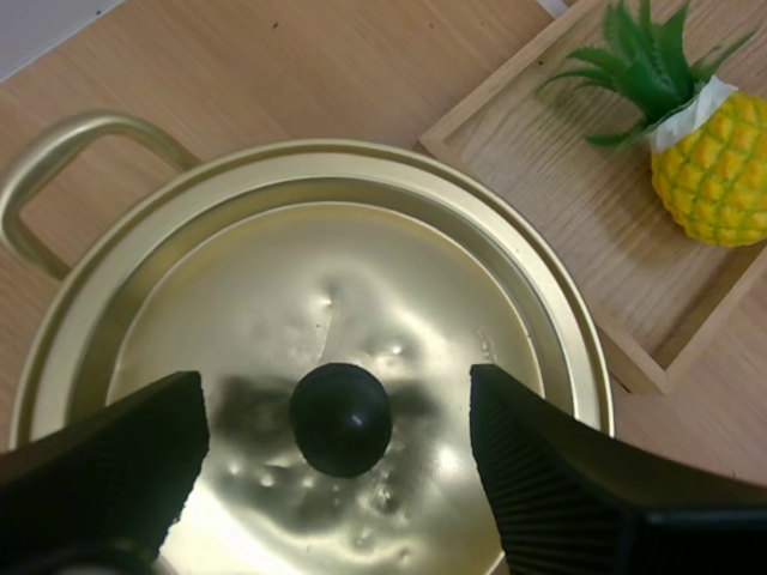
the black knob grip opening = 2.4 cm
the polished gold-coloured pot range from camera = 14.0 cm
camera range to the tray = 23.1 cm
Euclidean distance the polished gold-coloured pot at (289,258) to the black knob at (339,404) = 5.2 cm
